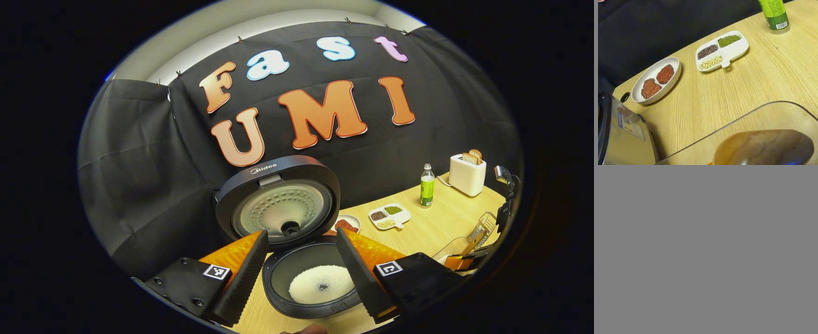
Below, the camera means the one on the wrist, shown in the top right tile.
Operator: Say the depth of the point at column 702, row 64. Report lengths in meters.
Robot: 0.475 meters
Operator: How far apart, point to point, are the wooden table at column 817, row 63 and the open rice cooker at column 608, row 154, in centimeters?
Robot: 40.3 centimeters
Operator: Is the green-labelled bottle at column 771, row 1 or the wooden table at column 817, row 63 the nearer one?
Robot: the wooden table
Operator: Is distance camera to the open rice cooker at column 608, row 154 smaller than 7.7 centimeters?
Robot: no
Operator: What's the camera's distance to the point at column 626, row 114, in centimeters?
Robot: 31.0 centimeters
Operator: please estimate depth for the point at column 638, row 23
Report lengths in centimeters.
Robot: 60.4 centimeters
